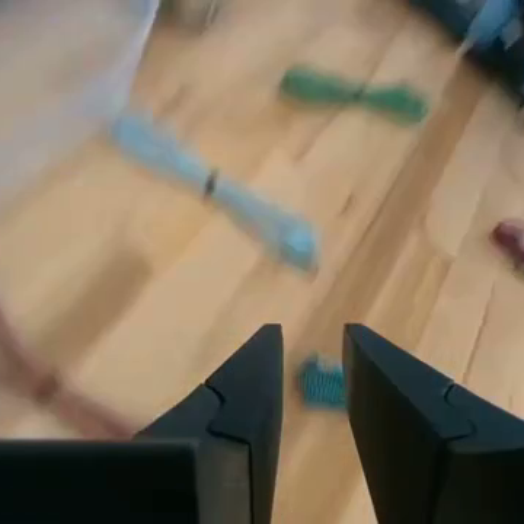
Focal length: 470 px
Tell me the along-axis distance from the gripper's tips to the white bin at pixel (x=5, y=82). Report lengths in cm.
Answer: 23.4
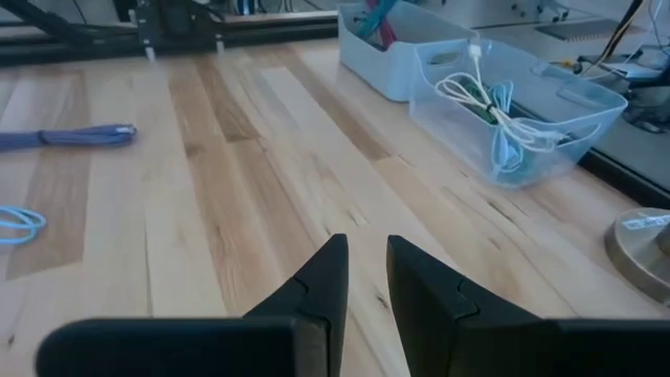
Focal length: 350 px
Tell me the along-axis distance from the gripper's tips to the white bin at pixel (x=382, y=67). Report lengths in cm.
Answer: 39.9
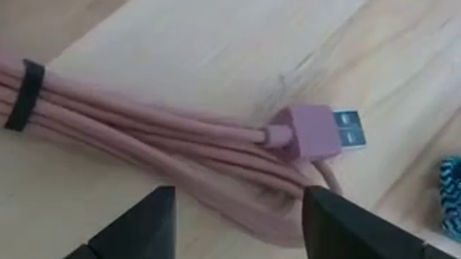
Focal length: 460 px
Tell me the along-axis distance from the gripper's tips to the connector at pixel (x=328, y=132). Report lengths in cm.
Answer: 2.7
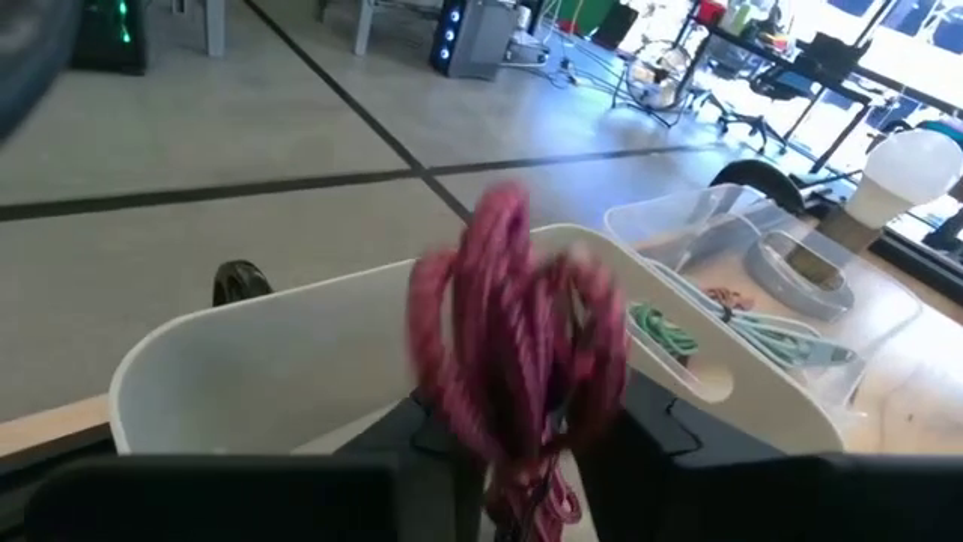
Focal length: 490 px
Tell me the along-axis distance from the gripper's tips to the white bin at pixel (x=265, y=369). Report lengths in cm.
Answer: 2.1
